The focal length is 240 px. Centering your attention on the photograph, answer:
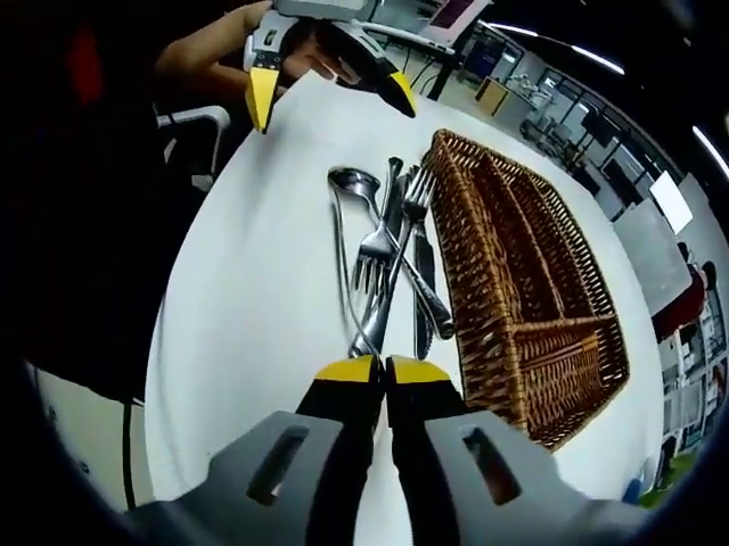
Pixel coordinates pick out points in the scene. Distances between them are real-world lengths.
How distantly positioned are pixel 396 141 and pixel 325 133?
104mm

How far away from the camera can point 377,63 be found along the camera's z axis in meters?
0.177

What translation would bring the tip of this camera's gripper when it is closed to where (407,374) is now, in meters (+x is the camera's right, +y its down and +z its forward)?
(0.001, -0.007, -0.040)

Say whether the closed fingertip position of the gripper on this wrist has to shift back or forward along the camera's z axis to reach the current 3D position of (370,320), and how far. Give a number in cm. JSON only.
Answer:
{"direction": "forward", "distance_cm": 3.2}

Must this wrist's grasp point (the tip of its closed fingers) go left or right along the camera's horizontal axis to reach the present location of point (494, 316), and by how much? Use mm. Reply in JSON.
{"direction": "right", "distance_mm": 66}

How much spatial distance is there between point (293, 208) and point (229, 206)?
0.189 ft

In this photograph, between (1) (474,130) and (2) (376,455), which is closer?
(2) (376,455)

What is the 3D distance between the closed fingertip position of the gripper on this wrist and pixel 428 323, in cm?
5.1

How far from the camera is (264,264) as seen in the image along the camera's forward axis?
0.159 meters

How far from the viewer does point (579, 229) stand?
0.275 meters

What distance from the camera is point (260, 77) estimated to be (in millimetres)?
112

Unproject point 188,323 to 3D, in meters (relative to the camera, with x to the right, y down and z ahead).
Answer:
(-0.122, 0.044, 0.116)

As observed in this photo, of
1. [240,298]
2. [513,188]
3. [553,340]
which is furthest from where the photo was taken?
[513,188]

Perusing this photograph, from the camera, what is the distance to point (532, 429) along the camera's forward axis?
5.21 inches

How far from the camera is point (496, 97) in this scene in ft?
11.062

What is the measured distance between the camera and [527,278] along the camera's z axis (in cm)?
20.5

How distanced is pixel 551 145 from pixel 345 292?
5.257 m

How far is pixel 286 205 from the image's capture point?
194 mm

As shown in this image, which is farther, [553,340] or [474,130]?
[474,130]

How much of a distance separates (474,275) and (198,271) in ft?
0.663

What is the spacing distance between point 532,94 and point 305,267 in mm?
5789

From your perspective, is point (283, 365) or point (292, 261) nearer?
point (283, 365)

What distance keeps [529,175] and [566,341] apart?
0.264 m

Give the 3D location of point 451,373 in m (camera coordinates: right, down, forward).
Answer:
(0.054, 0.086, 0.154)

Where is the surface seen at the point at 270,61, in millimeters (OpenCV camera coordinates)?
(-75, -136, 116)

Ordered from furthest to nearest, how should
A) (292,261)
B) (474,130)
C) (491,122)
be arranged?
(491,122), (474,130), (292,261)

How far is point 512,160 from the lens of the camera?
1.003 feet
